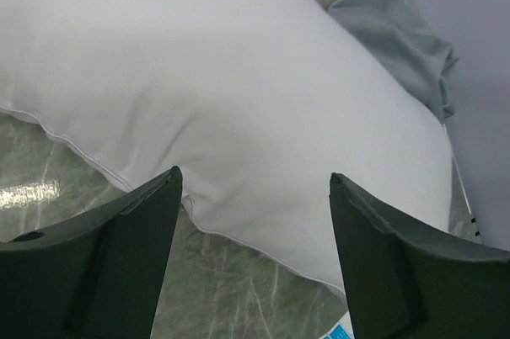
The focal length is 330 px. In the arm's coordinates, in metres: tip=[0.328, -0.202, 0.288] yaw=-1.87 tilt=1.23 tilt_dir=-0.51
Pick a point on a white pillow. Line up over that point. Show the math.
White pillow: at (162, 52)
Going straight down, the gripper lands at: (142, 213)
Offset right in the image ≈ -0.030 m, after correcting for the viewing angle (in raw pixels, the point is right of the landing spot)
Offset up in the image ≈ 0.105 m
Image right, in the arm's axes = (cos(yaw), sin(yaw)) = (cos(-1.87), sin(-1.87)) = (-0.295, -0.956)
Image up, in the arm's axes = (-sin(yaw), cos(yaw)) = (0.956, -0.295)
Move = offset right · image right + offset up · image up = -0.030 · (-0.295, -0.956) + 0.105 · (0.956, -0.295) = (0.109, -0.002) m
Target = tip + move = (0.328, -0.202) + (0.109, -0.002) = (0.437, -0.204) m
Length of the move = √(0.109² + (-0.002)²) = 0.109 m
Lined up to begin with (within 0.02 m)? 0.109 ≥ 0.02, so no
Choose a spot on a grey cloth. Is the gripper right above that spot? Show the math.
Grey cloth: at (420, 60)
Going straight down, the gripper lands at: (142, 213)
Offset right in the image ≈ 0.321 m
Offset up in the image ≈ 0.216 m
Image right, in the arm's axes = (cos(yaw), sin(yaw)) = (cos(-1.87), sin(-1.87)) = (-0.295, -0.956)
Image up, in the arm's axes = (-sin(yaw), cos(yaw)) = (0.956, -0.295)
Move = offset right · image right + offset up · image up = 0.321 · (-0.295, -0.956) + 0.216 · (0.956, -0.295) = (0.112, -0.371) m
Target = tip + move = (0.328, -0.202) + (0.112, -0.371) = (0.440, -0.573) m
Length of the move = √(0.112² + (-0.371)²) = 0.388 m
Lined up (within 0.02 m)? 0.388 ≥ 0.02, so no
